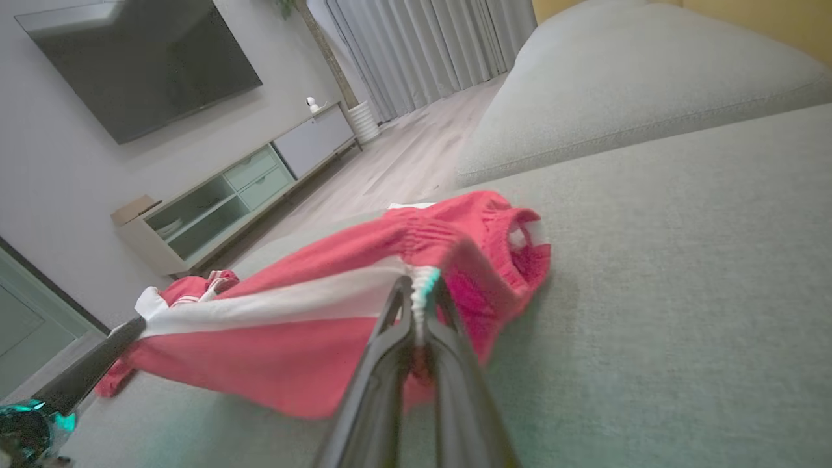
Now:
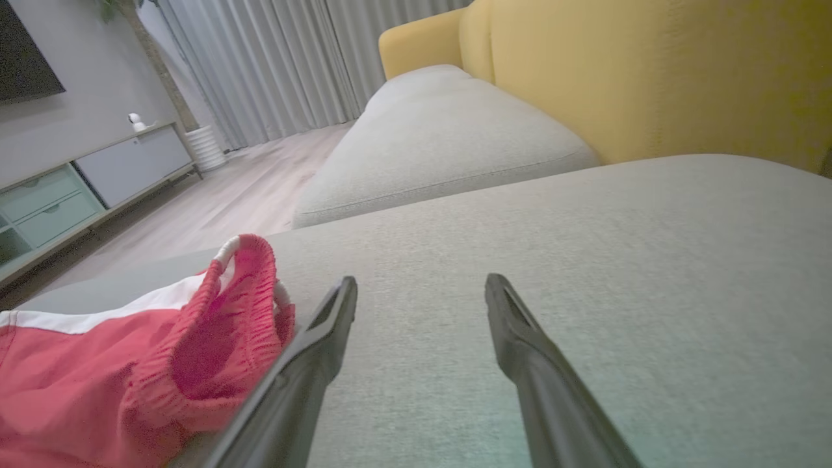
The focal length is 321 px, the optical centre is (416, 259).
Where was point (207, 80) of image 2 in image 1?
[363, 58]
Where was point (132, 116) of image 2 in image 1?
[309, 99]
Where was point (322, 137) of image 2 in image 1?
[466, 99]
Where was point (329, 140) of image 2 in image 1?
[474, 100]
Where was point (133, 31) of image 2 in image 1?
[305, 23]
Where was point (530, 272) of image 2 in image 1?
[757, 226]
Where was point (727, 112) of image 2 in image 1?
out of view
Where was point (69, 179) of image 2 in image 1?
[270, 157]
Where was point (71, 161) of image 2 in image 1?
[271, 142]
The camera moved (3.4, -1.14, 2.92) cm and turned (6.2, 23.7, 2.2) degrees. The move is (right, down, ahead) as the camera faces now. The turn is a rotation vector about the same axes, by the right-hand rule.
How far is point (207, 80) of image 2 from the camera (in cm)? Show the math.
Same point in image 1: (363, 58)
Lens distortion: small
With the camera's turn undone = (363, 58) rotated by (-6.2, -23.7, -2.2) degrees = (208, 79)
Parallax in x = 208 − 207 = 1 px, too small to triangulate
Depth by eye ≈ 328.0 cm
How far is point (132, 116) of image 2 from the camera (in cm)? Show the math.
Same point in image 1: (309, 99)
Lens distortion: too large to triangulate
Depth by eye ≈ 230.3 cm
